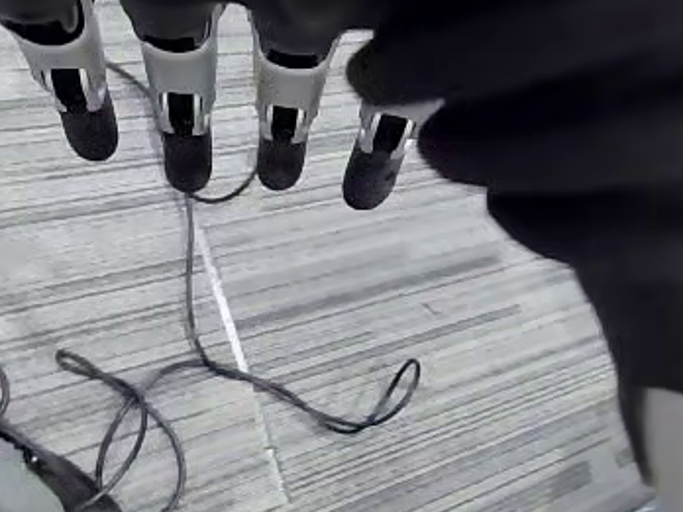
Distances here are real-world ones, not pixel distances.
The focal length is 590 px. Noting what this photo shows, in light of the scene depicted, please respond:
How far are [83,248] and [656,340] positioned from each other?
1.957ft

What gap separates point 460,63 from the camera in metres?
0.076

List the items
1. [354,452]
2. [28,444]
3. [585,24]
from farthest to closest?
[354,452]
[28,444]
[585,24]

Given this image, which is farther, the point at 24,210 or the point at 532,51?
the point at 24,210

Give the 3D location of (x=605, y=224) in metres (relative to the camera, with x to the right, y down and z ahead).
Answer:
(0.039, -0.004, 0.092)

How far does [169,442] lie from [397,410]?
26.2cm

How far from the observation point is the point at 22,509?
1.146 ft

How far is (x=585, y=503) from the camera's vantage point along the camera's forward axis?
0.738 metres

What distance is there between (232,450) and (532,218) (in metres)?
0.568

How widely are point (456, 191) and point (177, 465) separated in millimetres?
485

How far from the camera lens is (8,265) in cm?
56.7

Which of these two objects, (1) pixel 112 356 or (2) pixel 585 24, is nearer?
(2) pixel 585 24

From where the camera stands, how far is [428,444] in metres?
0.691

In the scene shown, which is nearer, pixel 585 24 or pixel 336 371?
pixel 585 24

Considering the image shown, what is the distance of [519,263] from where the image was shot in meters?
0.805

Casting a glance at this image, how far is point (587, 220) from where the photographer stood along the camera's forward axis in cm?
9.4

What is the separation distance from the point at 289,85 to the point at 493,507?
66.8 cm

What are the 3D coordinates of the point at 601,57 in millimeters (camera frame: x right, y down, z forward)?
(31, -24, 77)

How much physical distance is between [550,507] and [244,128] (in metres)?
0.584

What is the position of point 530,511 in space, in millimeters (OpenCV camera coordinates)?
(223, 304, 711)

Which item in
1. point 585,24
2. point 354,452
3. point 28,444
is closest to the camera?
point 585,24

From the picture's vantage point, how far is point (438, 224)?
2.552 feet

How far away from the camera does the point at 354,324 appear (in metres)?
0.701
